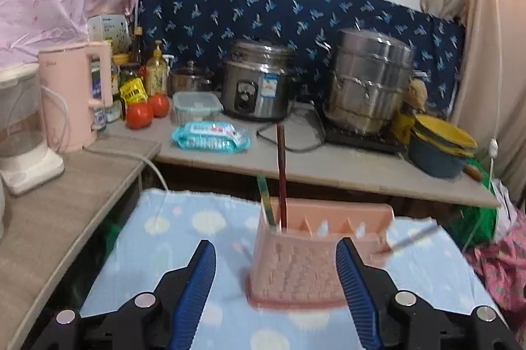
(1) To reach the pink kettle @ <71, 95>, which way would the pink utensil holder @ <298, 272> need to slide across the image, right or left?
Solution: Left.
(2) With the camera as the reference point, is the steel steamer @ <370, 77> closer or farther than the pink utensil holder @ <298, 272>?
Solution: Farther.
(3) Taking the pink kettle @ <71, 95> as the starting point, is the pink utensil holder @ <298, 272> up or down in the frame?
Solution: Down.
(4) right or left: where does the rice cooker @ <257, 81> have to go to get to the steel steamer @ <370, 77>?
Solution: Right.
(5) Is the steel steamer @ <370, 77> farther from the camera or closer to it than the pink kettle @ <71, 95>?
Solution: Farther.
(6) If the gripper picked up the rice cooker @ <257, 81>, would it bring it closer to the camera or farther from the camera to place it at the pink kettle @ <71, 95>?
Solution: Closer.
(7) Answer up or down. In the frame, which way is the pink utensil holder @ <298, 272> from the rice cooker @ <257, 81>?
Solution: Down.
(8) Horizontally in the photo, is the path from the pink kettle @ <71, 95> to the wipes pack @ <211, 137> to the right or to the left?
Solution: Right.
